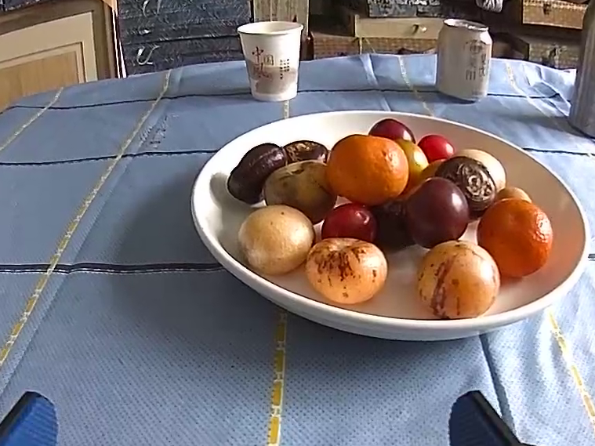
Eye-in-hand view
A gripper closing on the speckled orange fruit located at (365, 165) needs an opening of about 46 millimetres.
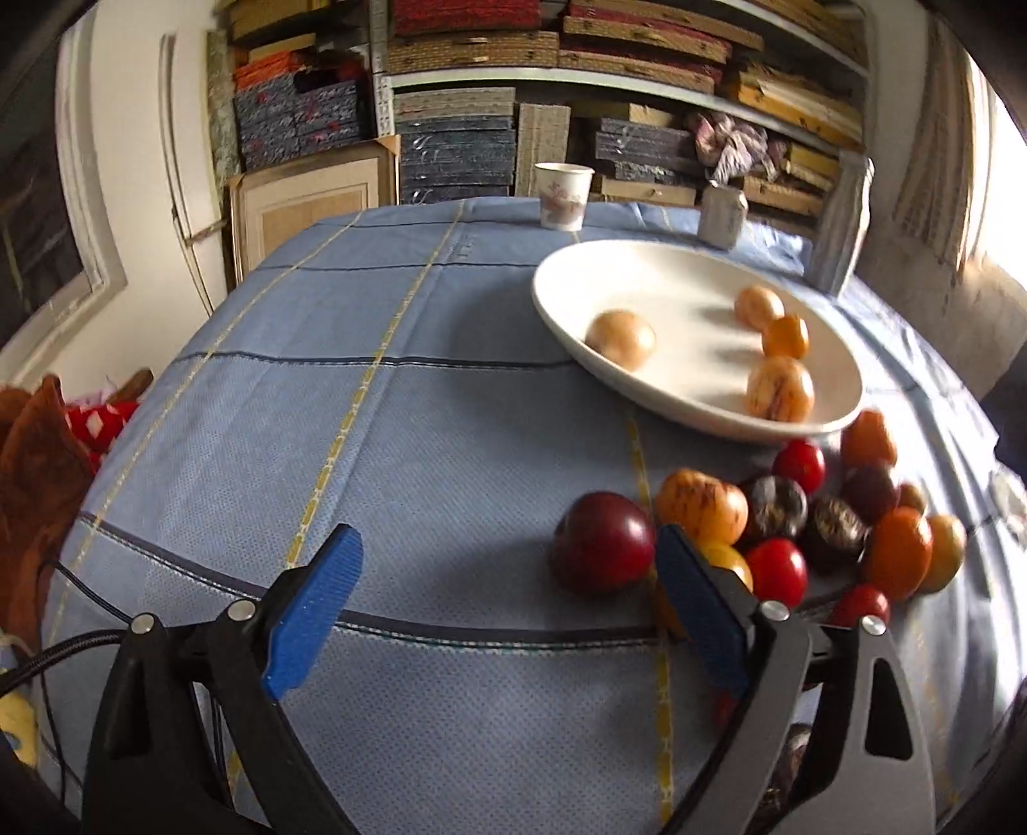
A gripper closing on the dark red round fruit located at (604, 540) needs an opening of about 38 millimetres.
